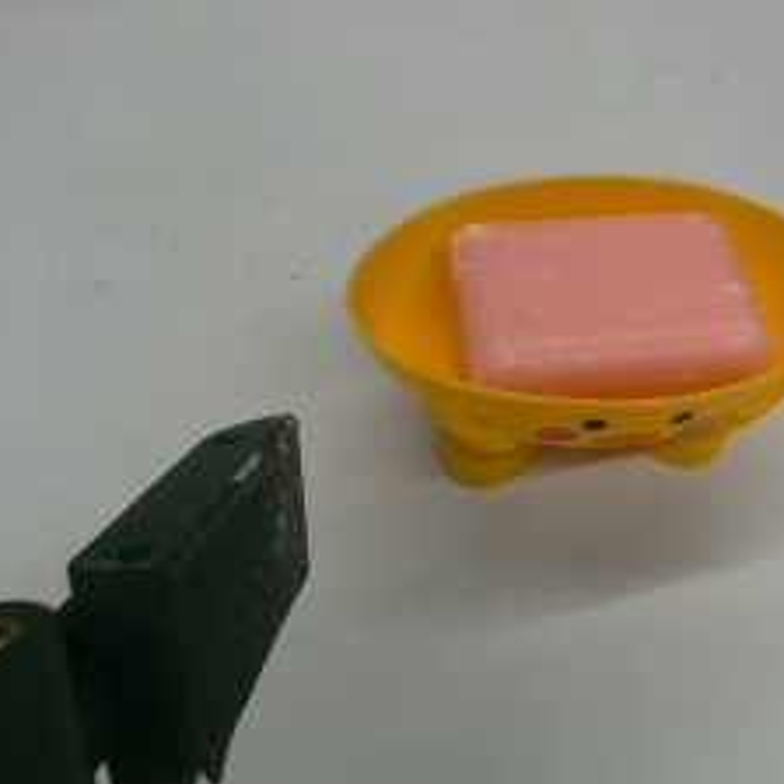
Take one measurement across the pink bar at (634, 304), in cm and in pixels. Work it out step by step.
True size ≈ 7.3 cm
Edges: (459, 314), (753, 298)
Size in the image = √((753 − 459)² + (314 − 298)²) = 294 px
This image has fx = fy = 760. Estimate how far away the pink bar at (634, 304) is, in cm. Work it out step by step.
Depth = focal length × true size ÷ size in the image = 760 × 7.3 ÷ 294 = 18.9 cm
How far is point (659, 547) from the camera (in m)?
0.214
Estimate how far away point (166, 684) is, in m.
0.068
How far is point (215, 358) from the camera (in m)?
0.236
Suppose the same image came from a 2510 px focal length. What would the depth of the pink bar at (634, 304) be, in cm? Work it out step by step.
Depth = focal length × true size ÷ size in the image = 2510 × 7.3 ÷ 294 = 62.3 cm
